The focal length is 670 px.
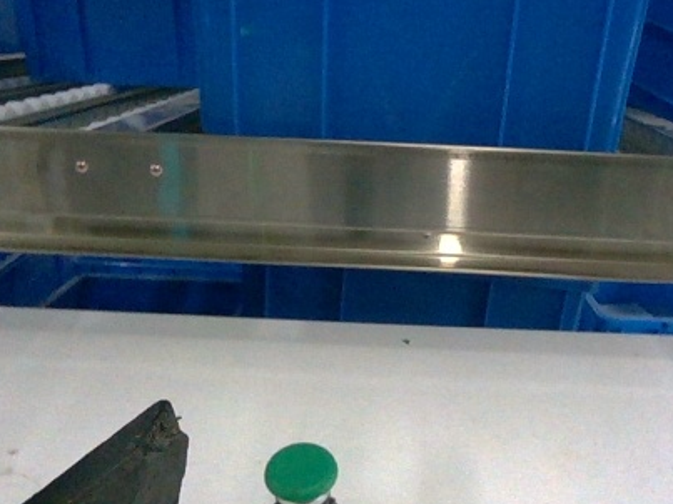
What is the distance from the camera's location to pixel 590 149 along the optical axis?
491 millimetres

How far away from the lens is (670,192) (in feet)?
1.537

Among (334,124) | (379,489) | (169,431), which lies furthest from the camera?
(334,124)

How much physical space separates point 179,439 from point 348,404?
407 millimetres

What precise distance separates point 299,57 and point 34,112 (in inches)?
18.16

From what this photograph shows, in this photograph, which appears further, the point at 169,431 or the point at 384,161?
the point at 384,161

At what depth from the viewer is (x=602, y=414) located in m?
0.484

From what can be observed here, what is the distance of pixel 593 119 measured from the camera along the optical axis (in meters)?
0.481

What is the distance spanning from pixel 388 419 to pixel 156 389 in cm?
17.8

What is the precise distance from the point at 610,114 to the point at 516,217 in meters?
0.103

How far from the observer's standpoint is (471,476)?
1.423 ft

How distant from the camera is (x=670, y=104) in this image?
697 mm

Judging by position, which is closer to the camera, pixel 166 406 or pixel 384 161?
pixel 166 406

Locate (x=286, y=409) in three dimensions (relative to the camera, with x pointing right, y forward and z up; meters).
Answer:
(-0.036, 0.495, -0.116)

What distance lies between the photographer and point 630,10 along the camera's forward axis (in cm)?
45.4

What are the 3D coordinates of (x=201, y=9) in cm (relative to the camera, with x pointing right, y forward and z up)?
(-9.4, 48.7, 17.2)

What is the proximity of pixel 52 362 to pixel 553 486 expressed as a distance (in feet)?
1.289

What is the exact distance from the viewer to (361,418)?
486mm

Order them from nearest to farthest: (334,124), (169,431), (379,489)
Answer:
1. (169,431)
2. (379,489)
3. (334,124)

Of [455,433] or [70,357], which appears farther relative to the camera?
[70,357]

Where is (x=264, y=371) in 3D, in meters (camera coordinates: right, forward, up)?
(-0.055, 0.533, -0.094)

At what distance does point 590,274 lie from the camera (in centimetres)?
50.4

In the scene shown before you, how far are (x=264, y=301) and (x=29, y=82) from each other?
19.90 inches
